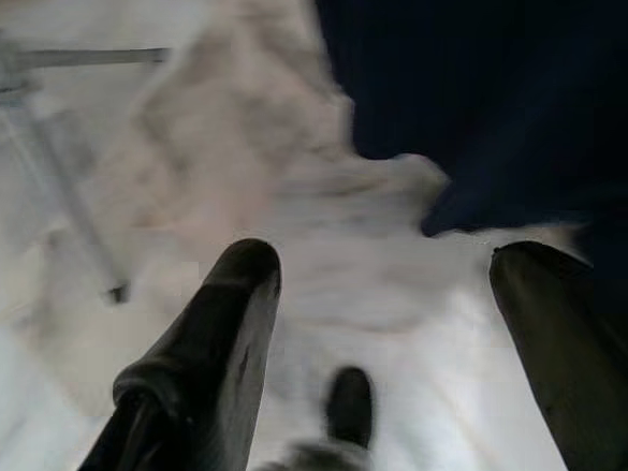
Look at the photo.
point-to-point distance point x=184, y=76–point x=112, y=283 (centimetres) = 41.2
closest between point x=244, y=165 and point x=34, y=24 = point x=244, y=165
further back: point x=154, y=67 or point x=384, y=393 = point x=154, y=67
3D dist point x=384, y=393 to point x=206, y=350 (centimetres) = 62.8
est. distance point x=154, y=67 to point x=244, y=165 (centimetres) = 28.7
far object point x=206, y=350 vs point x=184, y=76 = point x=184, y=76
